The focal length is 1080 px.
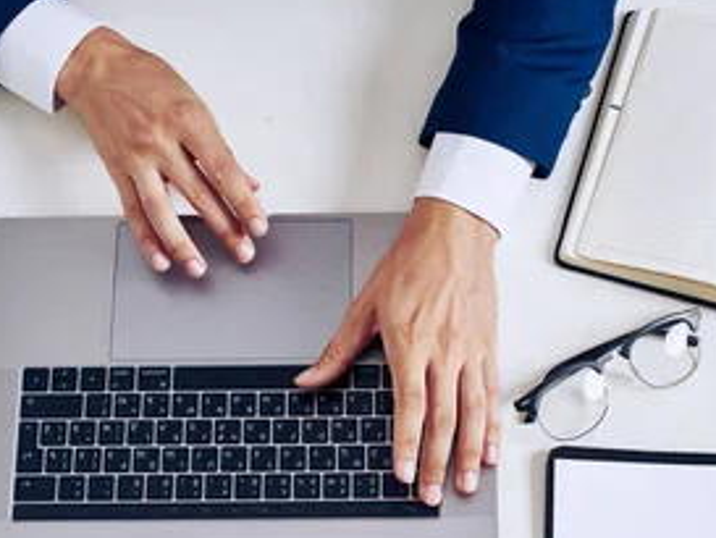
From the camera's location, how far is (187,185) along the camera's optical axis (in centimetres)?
85

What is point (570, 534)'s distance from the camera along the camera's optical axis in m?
0.76

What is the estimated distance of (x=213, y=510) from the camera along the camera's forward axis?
2.51 feet

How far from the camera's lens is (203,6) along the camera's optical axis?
97 cm

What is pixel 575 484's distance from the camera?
777 mm

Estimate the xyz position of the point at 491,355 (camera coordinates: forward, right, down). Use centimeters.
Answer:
(81, 10, 7)

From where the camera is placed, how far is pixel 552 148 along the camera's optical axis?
0.86 m

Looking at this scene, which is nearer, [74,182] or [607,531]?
[607,531]

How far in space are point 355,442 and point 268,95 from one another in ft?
1.04

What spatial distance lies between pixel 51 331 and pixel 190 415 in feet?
0.43

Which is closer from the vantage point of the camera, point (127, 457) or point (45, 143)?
point (127, 457)

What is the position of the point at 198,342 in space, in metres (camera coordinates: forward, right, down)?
(0.82, -0.12, 0.06)

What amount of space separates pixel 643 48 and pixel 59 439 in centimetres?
57

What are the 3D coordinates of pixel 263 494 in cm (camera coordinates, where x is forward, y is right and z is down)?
(77, -7, 16)

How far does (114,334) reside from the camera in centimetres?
83

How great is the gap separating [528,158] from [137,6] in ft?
1.22

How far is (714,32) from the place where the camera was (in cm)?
90

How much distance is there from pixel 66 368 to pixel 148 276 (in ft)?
0.31

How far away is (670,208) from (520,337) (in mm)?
156

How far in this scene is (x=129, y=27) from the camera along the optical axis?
0.97m

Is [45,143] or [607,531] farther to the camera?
[45,143]
